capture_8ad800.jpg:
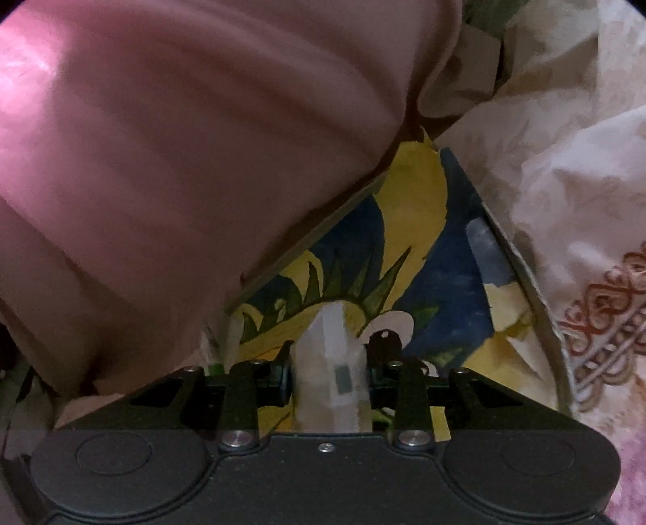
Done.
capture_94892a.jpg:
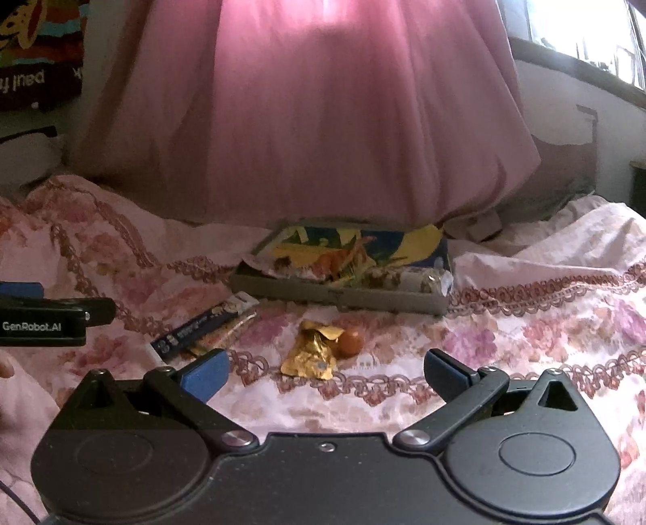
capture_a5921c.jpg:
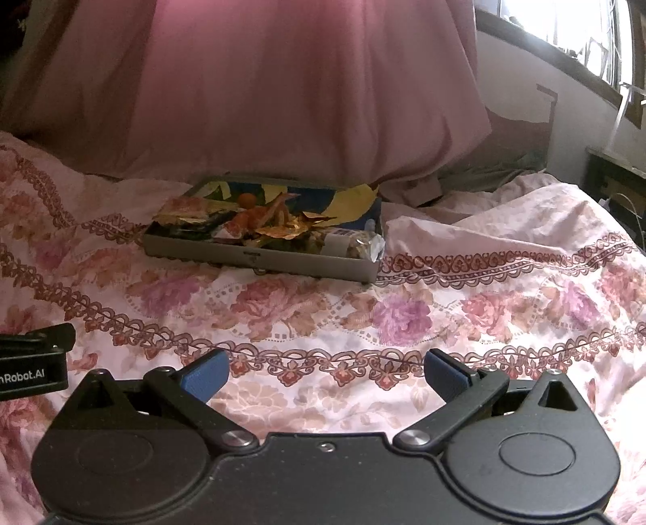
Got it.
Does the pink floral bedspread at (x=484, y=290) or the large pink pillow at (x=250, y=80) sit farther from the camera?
large pink pillow
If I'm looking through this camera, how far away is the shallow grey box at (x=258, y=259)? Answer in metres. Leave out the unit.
0.398
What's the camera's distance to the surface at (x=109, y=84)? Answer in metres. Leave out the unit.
0.575
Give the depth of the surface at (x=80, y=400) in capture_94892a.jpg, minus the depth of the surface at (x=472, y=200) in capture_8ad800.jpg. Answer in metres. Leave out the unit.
-0.116
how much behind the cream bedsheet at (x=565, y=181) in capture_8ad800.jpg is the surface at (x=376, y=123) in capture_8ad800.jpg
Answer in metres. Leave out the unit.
0.202
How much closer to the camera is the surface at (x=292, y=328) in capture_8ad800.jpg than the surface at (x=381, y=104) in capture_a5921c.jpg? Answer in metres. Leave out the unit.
0.216
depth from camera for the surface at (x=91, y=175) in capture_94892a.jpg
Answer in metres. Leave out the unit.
0.801
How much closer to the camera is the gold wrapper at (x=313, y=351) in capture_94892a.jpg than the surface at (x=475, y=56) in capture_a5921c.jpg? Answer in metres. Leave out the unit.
0.129
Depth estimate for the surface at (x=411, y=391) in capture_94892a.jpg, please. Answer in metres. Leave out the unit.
0.305
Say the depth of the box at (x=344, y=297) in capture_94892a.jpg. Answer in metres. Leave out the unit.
0.454
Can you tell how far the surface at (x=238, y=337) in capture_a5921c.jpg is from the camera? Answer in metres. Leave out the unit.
0.315
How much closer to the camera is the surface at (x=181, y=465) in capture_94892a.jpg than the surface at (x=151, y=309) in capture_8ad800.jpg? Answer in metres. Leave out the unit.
0.579
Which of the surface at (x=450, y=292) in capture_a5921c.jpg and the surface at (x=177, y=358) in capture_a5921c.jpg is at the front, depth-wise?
surface at (x=177, y=358) in capture_a5921c.jpg
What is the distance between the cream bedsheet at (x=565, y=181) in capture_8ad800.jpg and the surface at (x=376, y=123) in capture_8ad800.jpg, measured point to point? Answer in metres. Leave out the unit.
0.250
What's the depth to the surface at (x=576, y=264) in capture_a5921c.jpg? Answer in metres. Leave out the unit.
0.418
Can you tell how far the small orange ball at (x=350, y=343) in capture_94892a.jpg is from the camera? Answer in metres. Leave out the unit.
0.375
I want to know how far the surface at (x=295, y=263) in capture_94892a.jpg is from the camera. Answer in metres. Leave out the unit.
0.580
